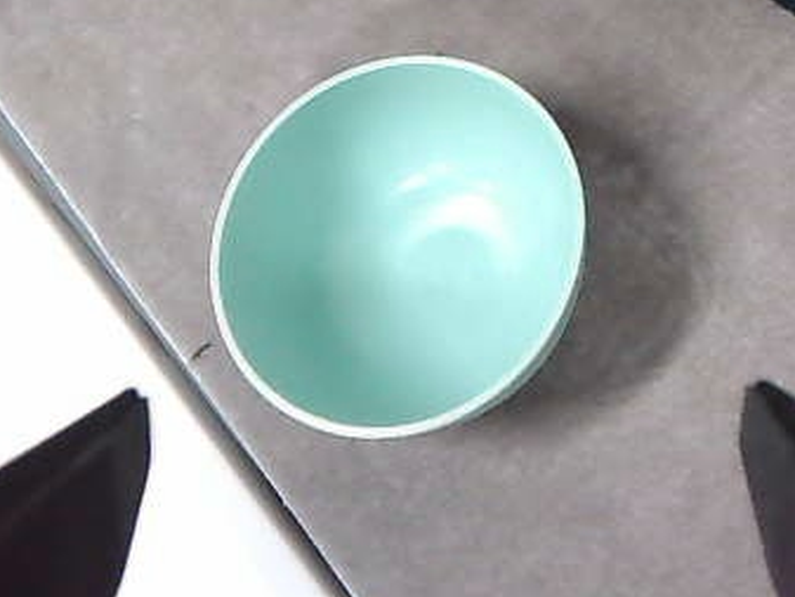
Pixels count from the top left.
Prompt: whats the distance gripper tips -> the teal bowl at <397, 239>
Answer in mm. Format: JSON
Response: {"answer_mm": 253}

